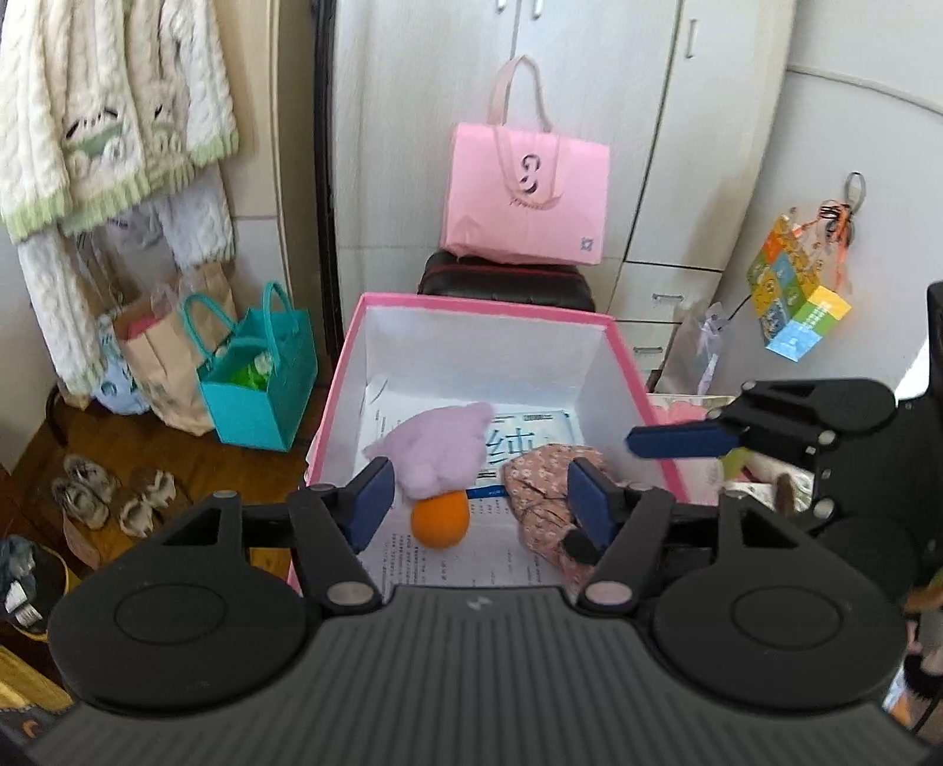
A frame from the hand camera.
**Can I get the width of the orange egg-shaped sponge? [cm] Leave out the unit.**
4.0

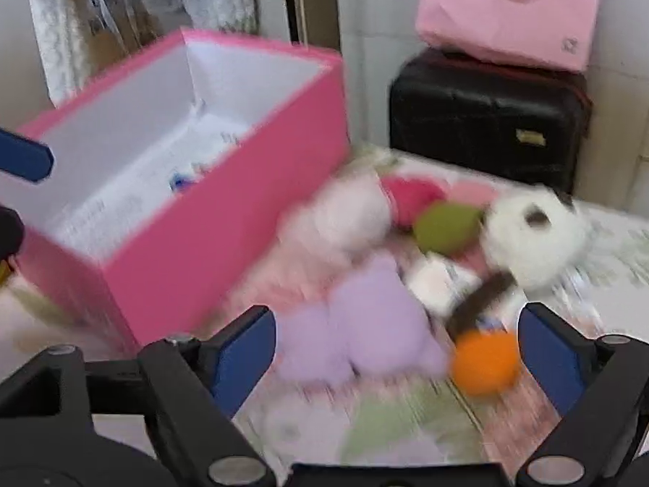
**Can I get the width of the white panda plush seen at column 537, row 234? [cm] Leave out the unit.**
7.3

